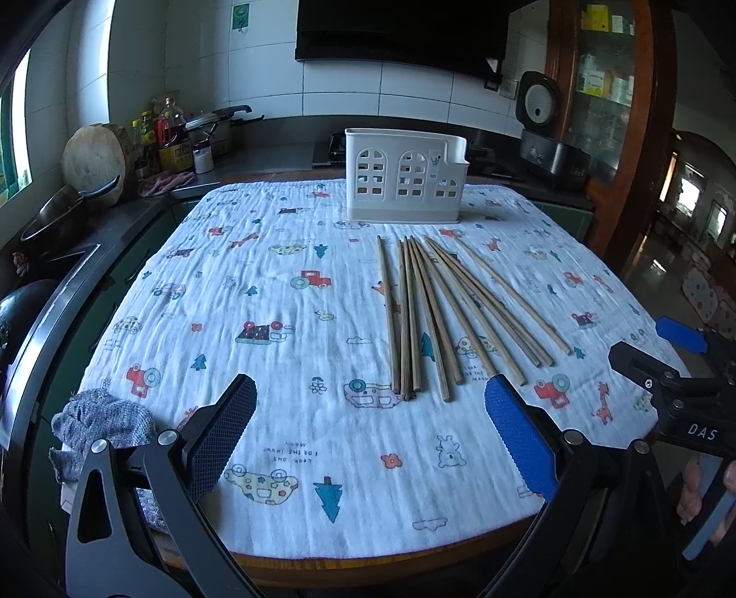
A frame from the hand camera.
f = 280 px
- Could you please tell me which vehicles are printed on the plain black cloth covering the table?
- The cloth is white, not black.
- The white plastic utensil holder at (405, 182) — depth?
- Approximately 402 millimeters.
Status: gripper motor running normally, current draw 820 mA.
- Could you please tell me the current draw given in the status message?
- 820 mA
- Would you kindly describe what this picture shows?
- A gripper faces a kitchen table covered with a white, cartoon-printed cloth, on which lie several thin wooden sticks in front of a white plastic holder.
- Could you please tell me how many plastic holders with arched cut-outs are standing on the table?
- There is one plastic holder on the table.
